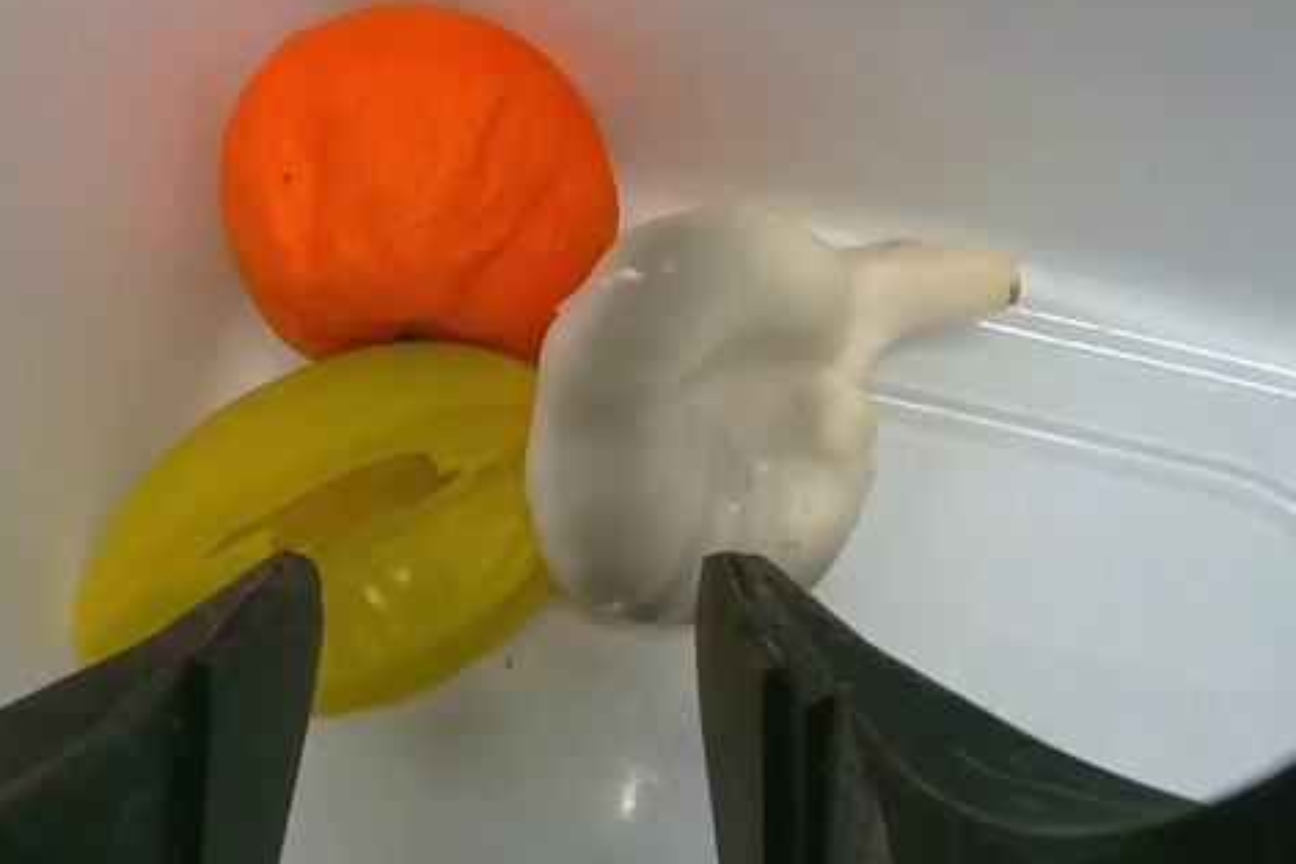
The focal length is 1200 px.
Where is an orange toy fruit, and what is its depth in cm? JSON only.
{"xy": [419, 191], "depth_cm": 19.6}
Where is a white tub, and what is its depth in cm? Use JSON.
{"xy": [1261, 39], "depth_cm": 17.7}
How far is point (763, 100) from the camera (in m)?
0.22
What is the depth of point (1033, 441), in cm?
23.6
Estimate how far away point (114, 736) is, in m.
0.09
